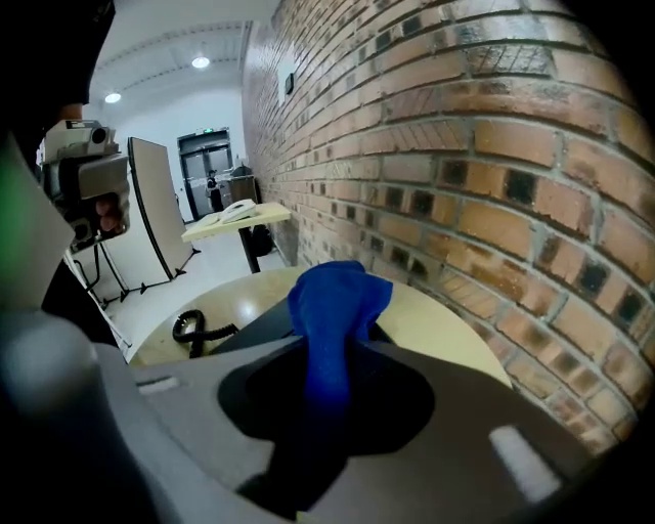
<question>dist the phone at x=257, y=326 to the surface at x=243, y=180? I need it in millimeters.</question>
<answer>2687</answer>
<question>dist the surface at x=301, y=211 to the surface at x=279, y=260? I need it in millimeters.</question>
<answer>1219</answer>
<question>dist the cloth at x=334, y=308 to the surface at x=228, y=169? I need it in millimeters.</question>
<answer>5913</answer>
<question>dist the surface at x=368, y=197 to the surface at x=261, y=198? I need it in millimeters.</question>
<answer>2535</answer>
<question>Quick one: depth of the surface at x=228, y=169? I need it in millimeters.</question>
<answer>4034</answer>
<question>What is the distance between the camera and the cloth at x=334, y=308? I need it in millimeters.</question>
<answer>106</answer>
